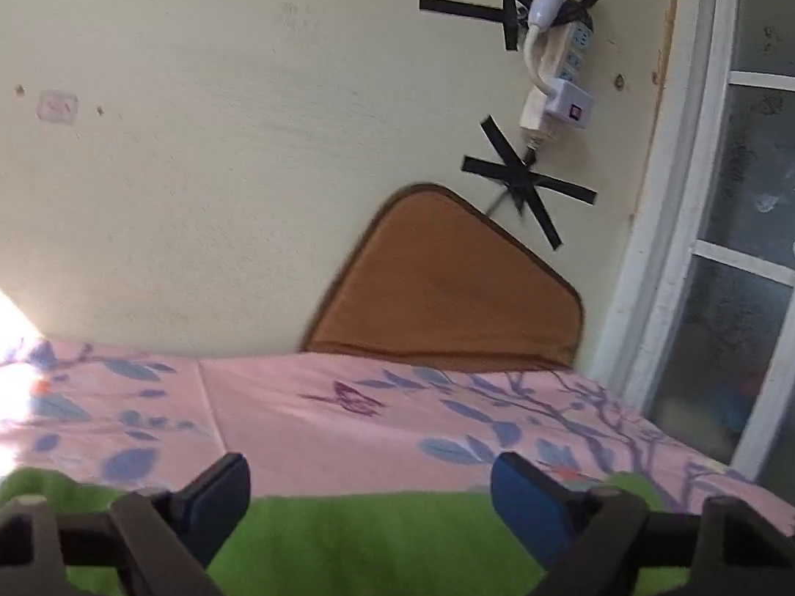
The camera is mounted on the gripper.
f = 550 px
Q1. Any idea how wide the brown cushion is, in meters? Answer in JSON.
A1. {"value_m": 0.189}

